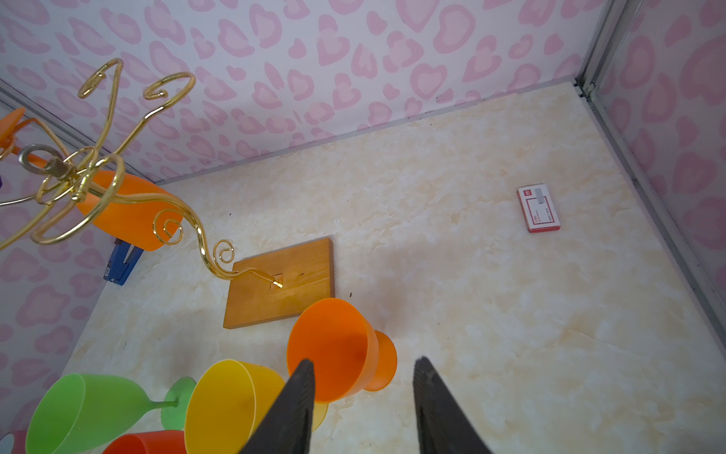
The maximum extent of the small red-and-white box located at (538, 207) is roughly 7.3 cm.
The scene depth at the small red-and-white box located at (538, 207) is 38.5 cm.
